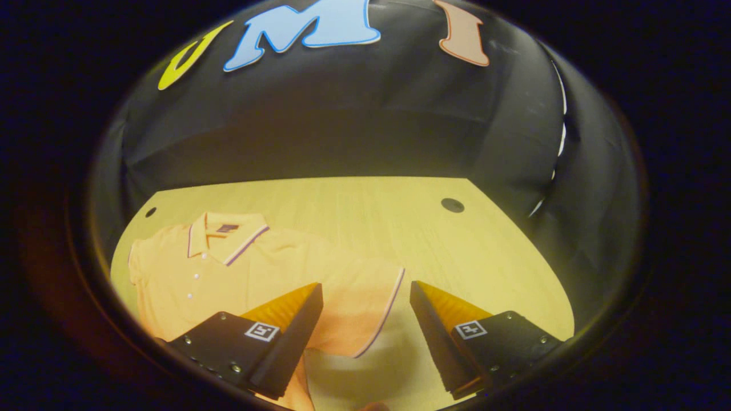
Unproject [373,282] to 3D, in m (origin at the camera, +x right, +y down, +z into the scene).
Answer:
(0.009, 0.101, 0.210)

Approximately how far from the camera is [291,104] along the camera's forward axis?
29.1 cm

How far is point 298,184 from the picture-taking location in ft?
1.33

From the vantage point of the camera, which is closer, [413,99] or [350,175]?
[413,99]

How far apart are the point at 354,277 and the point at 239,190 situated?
0.37 meters

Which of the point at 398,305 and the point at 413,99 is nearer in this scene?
the point at 398,305

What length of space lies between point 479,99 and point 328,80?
356 millimetres

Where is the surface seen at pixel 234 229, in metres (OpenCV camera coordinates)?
(-0.225, 0.038, 0.252)

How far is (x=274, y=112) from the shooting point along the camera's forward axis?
29.5cm

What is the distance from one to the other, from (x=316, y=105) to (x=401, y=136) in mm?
203

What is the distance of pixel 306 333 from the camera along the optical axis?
89mm

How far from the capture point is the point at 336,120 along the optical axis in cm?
33.5

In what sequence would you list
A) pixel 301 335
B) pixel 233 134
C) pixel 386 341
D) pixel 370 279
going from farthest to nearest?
pixel 233 134
pixel 370 279
pixel 386 341
pixel 301 335

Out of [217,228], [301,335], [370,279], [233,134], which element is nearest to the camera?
[301,335]

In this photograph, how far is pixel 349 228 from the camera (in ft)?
0.95

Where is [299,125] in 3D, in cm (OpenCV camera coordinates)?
(-14.1, -20.4, 33.0)

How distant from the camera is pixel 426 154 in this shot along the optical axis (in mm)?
419

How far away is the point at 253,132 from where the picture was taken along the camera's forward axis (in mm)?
318

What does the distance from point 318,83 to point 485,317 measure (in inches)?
17.26

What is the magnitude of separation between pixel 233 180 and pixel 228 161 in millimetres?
65

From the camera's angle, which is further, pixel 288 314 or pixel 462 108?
pixel 462 108

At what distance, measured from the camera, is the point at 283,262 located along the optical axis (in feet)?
0.72

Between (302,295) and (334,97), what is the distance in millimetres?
375
